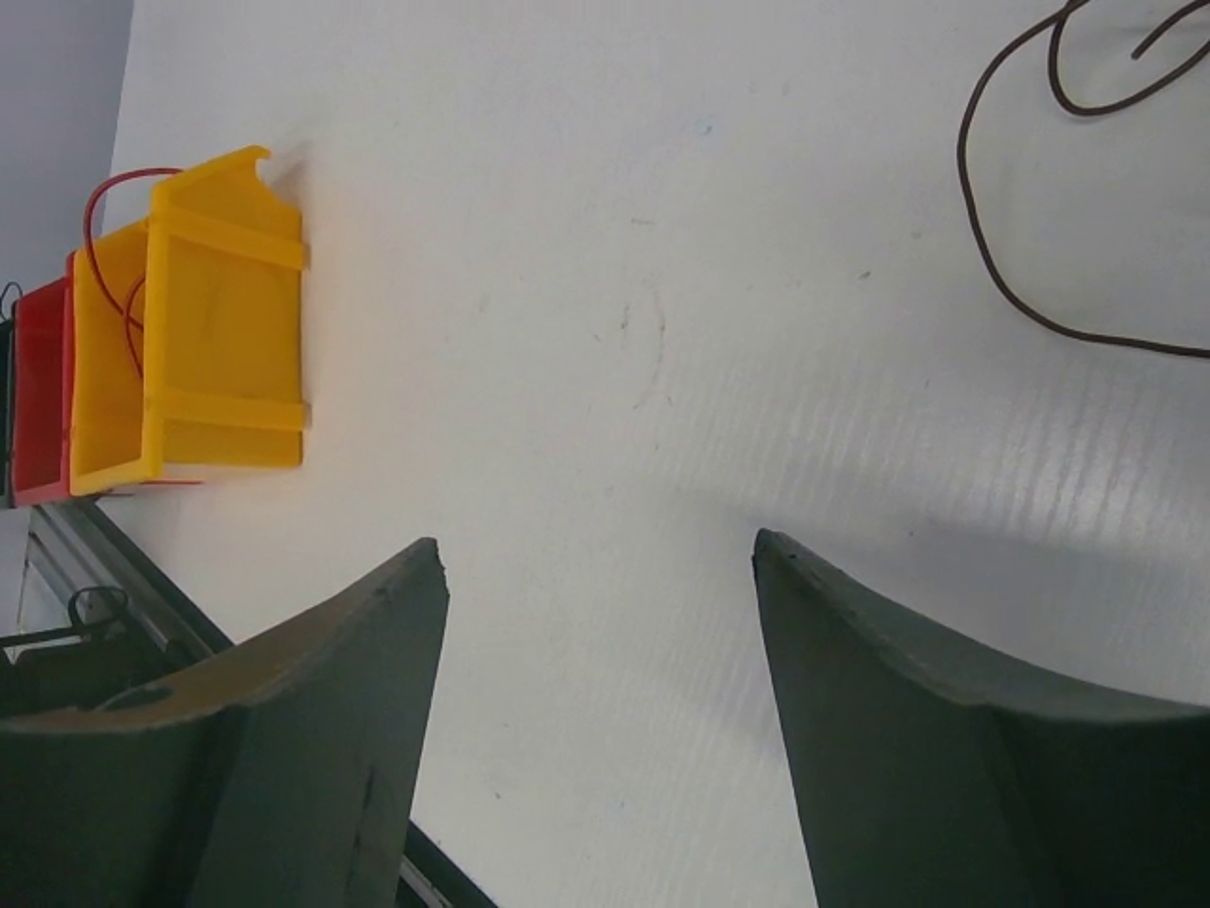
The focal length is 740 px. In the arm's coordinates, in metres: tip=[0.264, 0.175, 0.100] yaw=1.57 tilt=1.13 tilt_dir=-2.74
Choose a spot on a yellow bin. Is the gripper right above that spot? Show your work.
Yellow bin: at (220, 254)
Where the gripper would land: (794, 547)
Error right in the picture ≈ -0.273 m
Error up in the picture ≈ 0.142 m
Picture right, in the arm's axes = (cos(yaw), sin(yaw)) = (cos(1.57), sin(1.57)) = (0.001, 1.000)
Picture up, in the arm's axes = (-sin(yaw), cos(yaw)) = (-1.000, 0.001)
Move = error right × picture right + error up × picture up = -0.273 × (0.001, 1.000) + 0.142 × (-1.000, 0.001) = (-0.142, -0.273) m
Target = tip + move = (0.264, 0.175) + (-0.142, -0.273) = (0.122, -0.098) m
Distance to move = √((-0.142)² + (-0.273)²) = 0.308 m
Lined up (within 0.02 m)? 0.308 ≥ 0.02, so no
